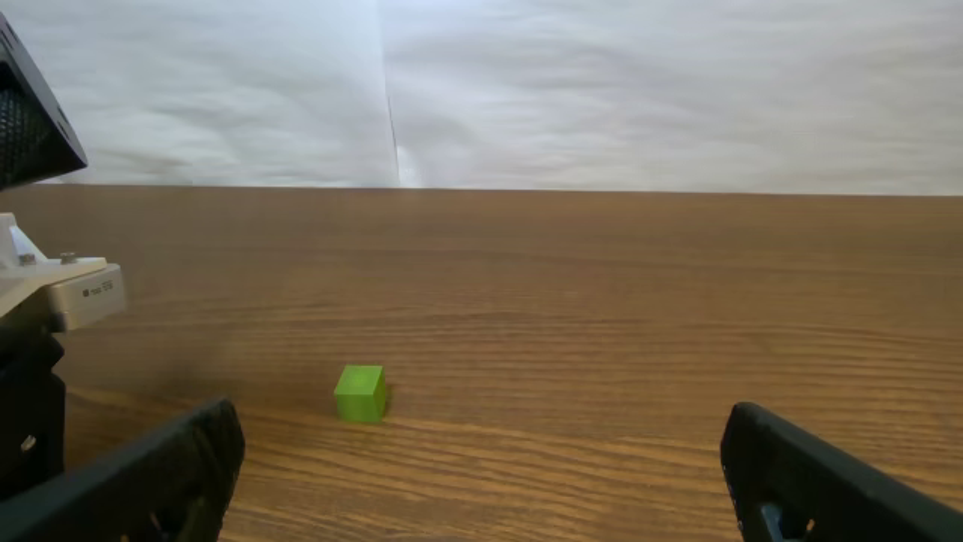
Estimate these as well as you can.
Prompt: In this wrist-cam shot, is the green cube seen at <358, 392> right of the fingers?
A. Yes
B. No
Response: B.

Prompt: the depth at the green cube seen at <358, 392>?
A. 0.321 m
B. 0.173 m
Response: A.

